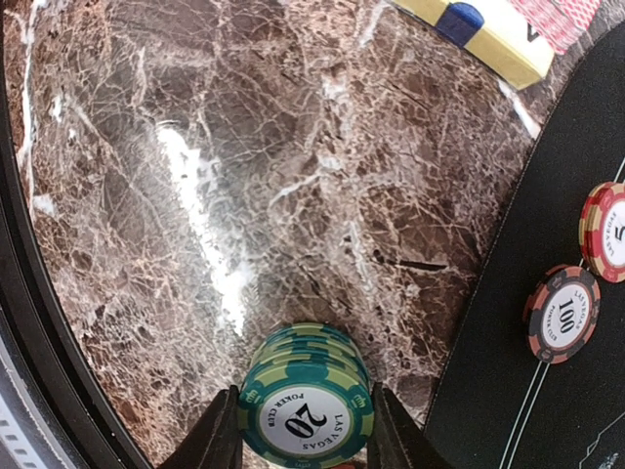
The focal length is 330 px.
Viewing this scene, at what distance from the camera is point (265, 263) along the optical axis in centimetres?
11.1

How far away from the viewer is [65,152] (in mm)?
111

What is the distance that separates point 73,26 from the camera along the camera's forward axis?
0.344ft

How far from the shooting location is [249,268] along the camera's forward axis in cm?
11.2

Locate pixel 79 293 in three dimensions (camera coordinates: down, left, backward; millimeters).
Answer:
(24, 93, -116)

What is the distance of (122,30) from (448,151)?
135 millimetres

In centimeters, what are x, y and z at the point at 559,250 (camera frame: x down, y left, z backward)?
(0.6, -9.9, -10.3)

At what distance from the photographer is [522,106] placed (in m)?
0.101

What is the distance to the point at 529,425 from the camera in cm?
11.1

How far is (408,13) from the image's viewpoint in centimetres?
10.0

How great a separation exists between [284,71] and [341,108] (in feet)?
0.077

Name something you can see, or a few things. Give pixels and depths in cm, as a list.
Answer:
- black round mat [547, 195]: 10.2 cm

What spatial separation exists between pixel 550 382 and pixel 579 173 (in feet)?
0.293

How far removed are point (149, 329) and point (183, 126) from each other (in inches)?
3.01

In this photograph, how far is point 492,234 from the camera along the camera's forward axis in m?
0.107

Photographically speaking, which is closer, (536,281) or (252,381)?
(252,381)
